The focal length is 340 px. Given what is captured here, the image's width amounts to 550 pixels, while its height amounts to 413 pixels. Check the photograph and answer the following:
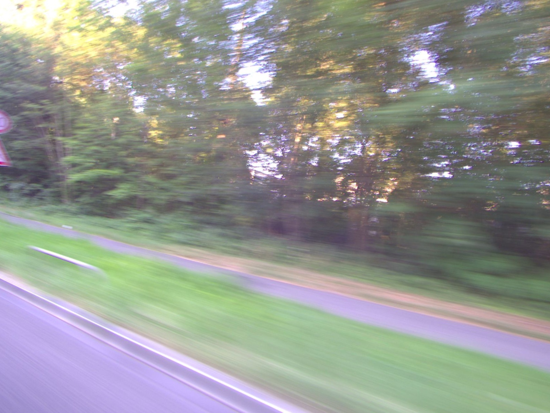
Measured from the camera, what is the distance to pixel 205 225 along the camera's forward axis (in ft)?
54.5

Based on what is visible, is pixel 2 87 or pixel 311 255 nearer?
pixel 311 255

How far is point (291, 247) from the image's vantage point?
11.3 metres

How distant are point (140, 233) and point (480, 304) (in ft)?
37.5

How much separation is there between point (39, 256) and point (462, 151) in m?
8.89

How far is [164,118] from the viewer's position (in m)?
12.5

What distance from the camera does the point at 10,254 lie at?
5.53 meters

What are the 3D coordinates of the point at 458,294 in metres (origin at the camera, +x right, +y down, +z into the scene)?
(4.31, 1.98, 7.93)

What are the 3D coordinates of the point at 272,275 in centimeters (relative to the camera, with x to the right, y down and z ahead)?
(-7, 169, 853)

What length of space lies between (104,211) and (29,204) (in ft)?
14.7

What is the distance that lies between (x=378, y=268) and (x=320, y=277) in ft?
6.83

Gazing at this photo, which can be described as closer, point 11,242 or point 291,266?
point 11,242

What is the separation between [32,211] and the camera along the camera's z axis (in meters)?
17.7

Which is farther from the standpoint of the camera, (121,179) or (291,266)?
(121,179)

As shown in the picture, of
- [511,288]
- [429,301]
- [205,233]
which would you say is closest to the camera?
[429,301]

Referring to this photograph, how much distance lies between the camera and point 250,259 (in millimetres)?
10370

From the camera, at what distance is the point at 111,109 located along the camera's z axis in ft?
57.8

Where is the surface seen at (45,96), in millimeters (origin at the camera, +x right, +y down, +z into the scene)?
(-13344, -6170, 19898)

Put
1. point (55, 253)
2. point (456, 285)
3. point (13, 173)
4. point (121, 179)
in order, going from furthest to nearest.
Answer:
1. point (13, 173)
2. point (121, 179)
3. point (456, 285)
4. point (55, 253)

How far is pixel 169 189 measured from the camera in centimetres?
1689

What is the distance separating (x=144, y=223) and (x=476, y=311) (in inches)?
506

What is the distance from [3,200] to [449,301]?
80.6 ft

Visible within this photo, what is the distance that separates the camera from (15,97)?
18200mm
